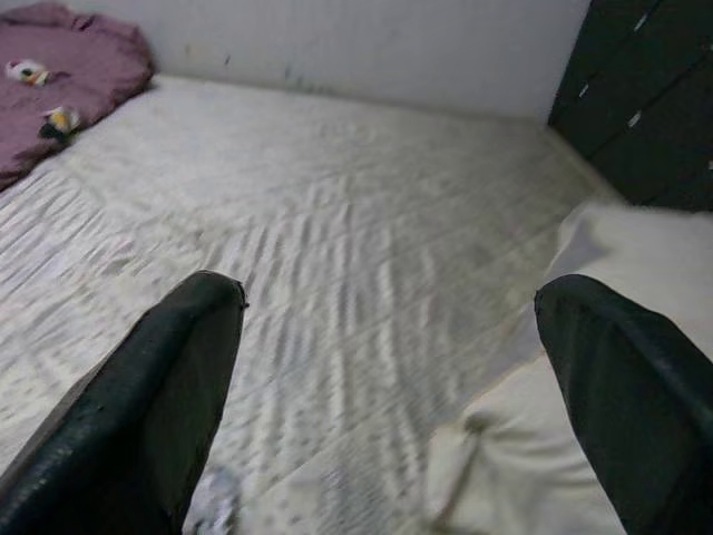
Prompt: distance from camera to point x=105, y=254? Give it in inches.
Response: Approximately 26.0 inches.

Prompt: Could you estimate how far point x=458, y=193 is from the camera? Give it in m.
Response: 0.974 meters or so.

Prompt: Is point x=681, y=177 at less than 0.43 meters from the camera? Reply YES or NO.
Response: NO.

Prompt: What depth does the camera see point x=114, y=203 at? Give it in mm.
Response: About 773 millimeters from the camera.

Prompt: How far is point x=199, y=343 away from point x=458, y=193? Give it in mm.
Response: Around 948 millimeters, point to point.

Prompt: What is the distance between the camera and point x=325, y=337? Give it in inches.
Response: Depth: 22.7 inches.

